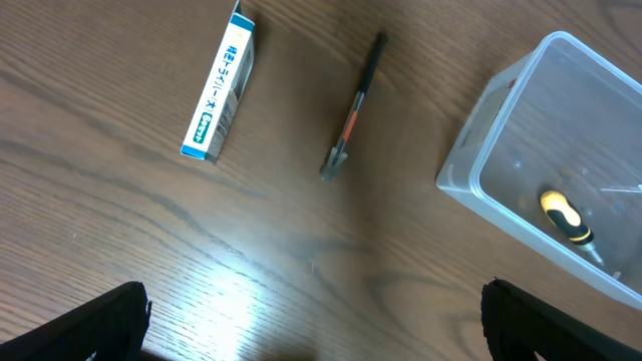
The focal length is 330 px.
Of the two sideways gaps around the box at (211, 124), is the gap to the left border the smaller one?
Options: yes | no
=> yes
Assuming x increases rightward, does the box at (211, 124) have a smaller x-coordinate than the image's centre pixel?
Options: yes | no
=> yes
